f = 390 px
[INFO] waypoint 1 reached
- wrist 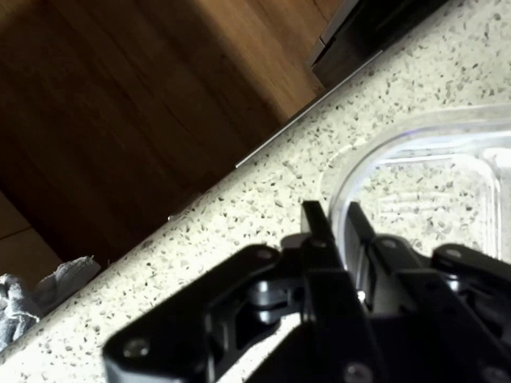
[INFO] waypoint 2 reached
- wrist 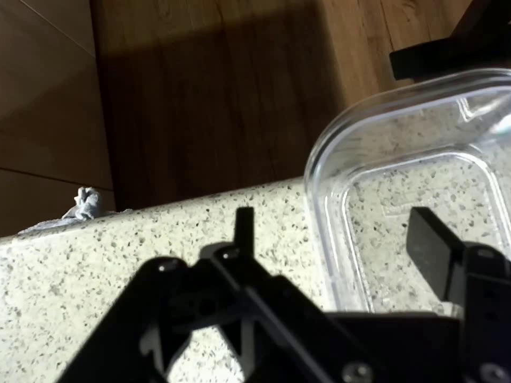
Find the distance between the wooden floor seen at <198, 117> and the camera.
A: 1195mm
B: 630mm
A: 1195mm
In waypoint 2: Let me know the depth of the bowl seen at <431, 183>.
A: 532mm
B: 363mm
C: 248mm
C: 248mm
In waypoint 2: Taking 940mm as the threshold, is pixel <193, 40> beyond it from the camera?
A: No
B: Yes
B: Yes
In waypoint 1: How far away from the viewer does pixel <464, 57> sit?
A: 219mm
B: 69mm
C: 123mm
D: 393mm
A: 219mm
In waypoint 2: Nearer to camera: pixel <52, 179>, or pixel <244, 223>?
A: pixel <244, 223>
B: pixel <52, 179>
A: pixel <244, 223>
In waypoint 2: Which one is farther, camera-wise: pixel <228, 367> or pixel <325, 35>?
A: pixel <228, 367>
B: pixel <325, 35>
B: pixel <325, 35>
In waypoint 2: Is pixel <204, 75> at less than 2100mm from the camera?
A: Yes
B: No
A: Yes
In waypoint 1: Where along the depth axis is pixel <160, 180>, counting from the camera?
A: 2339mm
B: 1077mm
B: 1077mm
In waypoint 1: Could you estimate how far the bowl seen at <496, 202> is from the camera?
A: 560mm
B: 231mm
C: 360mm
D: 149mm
B: 231mm
